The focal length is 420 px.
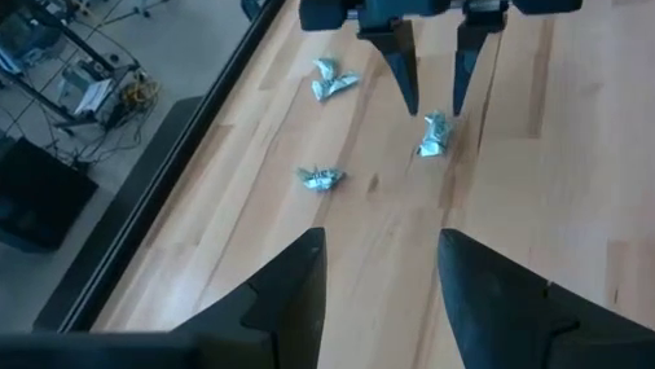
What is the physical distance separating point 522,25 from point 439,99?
0.339 ft

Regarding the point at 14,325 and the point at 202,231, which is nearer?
the point at 202,231

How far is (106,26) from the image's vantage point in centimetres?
397.7

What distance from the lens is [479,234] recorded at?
0.28m

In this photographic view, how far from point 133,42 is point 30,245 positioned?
7.142 feet

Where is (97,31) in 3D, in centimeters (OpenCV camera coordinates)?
(-194.7, -129.7, 358.0)

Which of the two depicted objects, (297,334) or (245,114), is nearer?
(297,334)

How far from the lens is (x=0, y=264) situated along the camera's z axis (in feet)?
8.72

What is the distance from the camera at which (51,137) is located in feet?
10.20

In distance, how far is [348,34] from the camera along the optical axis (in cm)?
50.8

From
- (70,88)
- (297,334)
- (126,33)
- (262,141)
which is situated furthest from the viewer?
(126,33)

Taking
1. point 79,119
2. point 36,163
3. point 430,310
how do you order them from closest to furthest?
point 430,310 < point 36,163 < point 79,119

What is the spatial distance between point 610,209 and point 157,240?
42.7cm

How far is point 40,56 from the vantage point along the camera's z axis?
3.34m

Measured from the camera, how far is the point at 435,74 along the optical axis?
393 millimetres

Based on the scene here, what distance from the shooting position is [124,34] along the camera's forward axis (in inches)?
158.73

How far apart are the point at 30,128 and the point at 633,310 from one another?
393.8 centimetres

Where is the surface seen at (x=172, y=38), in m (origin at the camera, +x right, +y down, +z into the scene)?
(-1.259, -1.194, 3.429)

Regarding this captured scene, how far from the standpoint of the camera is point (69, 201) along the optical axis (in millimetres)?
2495

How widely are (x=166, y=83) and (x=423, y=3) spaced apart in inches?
120.46

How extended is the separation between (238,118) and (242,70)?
0.10 m

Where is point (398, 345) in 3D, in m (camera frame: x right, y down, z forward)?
(0.046, 0.103, 0.270)

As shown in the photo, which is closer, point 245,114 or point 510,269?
point 510,269
